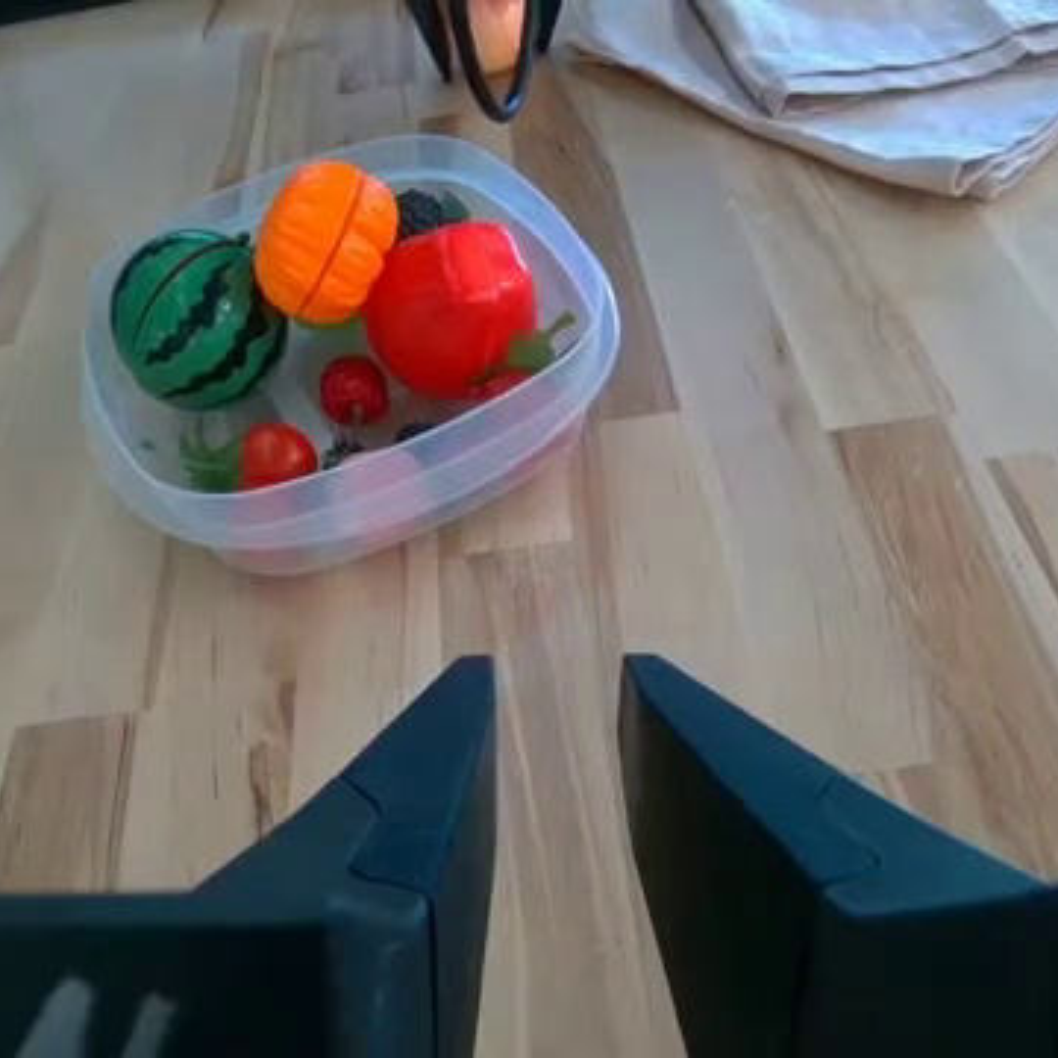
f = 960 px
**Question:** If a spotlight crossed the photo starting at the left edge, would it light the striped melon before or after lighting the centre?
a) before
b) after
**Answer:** a)

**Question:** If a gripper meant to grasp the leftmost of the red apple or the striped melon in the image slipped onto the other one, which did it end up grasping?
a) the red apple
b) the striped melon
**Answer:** a)

